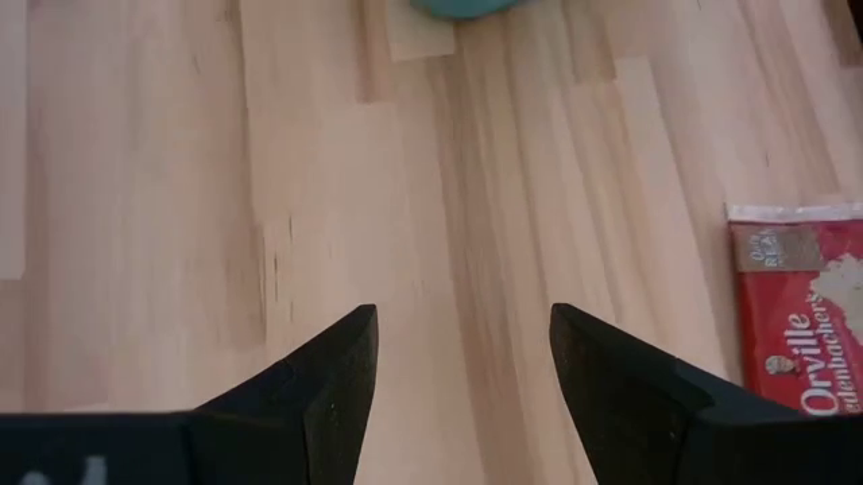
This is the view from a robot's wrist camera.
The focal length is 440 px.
**Question:** How far to the left or right of where the gripper is pointing is the red packet (cm)? No need to be exact. Answer in JSON. Use signs: + is left.
**Answer:** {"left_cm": -20}

**Question:** What's the approach distance from the fingertips to the red packet (cm)? No need to be exact. Answer in JSON.
**Answer:** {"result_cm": 13}

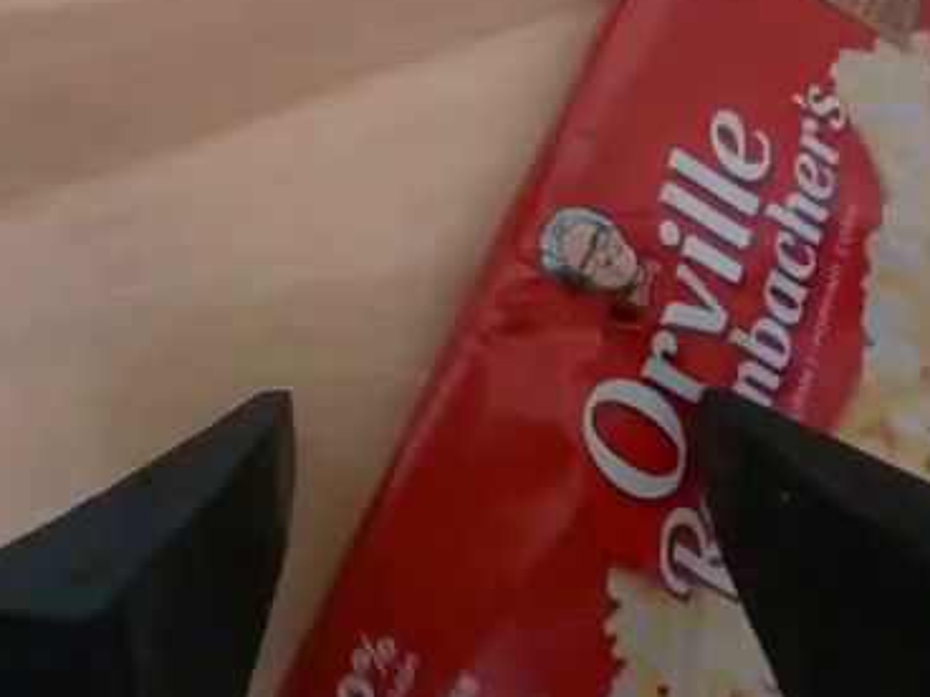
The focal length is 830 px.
**Question:** How far to the left or right of where the gripper is pointing is the popcorn bag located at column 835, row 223 (cm)? No need to be exact. Answer in JSON. Use signs: + is left.
**Answer:** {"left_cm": -5}

**Question:** What's the approach distance from the fingertips to the popcorn bag (cm)? No need to be exact. Answer in JSON.
**Answer:** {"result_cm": 2}

